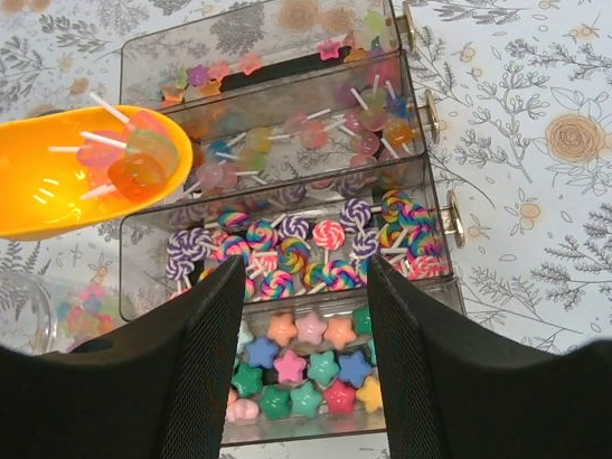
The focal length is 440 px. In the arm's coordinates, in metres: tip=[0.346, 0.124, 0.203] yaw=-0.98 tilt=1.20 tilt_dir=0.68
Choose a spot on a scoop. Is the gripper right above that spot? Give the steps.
Scoop: pixel (19, 190)
Going straight down, the gripper lands at: (367, 310)
Offset right in the image ≈ -0.157 m
Offset up in the image ≈ 0.048 m
Image right, in the arm's axes = (cos(yaw), sin(yaw)) = (cos(-0.98), sin(-0.98)) = (0.557, -0.830)
Image up, in the arm's axes = (-sin(yaw), cos(yaw)) = (0.830, 0.557)
Move = offset right × image right + offset up × image up = -0.157 × (0.557, -0.830) + 0.048 × (0.830, 0.557) = (-0.048, 0.157) m
New position = tip + move = (0.346, 0.124) + (-0.048, 0.157) = (0.298, 0.281) m
Length of the move = √((-0.048)² + 0.157²) = 0.164 m
Lined up (within 0.02 m)? 0.164 ≥ 0.02, so no
